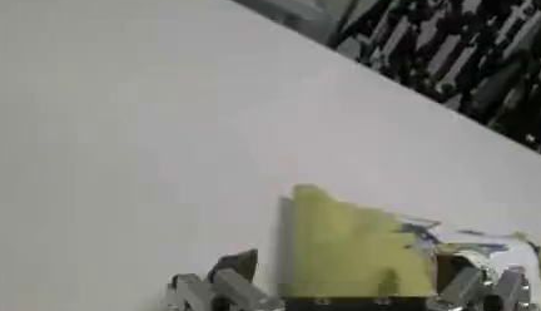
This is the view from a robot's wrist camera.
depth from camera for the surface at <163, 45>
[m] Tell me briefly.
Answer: The estimated depth of the surface at <163, 45> from the camera is 0.390 m.
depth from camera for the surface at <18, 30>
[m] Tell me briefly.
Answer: Seen from the camera, the surface at <18, 30> lies at a depth of 0.309 m.
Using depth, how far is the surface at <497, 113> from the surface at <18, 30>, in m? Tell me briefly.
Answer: The distance from the surface at <497, 113> to the surface at <18, 30> is 1.410 m.
